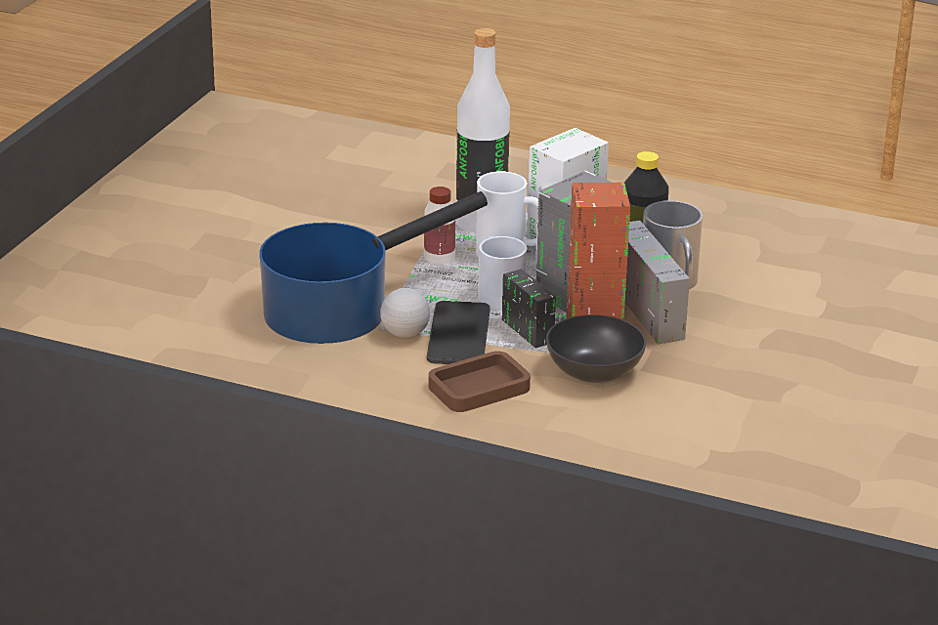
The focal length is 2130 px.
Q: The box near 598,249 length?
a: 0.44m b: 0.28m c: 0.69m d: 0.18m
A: d
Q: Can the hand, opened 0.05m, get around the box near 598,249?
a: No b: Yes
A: a
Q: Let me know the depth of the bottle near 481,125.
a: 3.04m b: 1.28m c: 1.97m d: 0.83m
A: a
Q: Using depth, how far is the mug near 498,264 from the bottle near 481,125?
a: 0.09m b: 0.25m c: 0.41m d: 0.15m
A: b
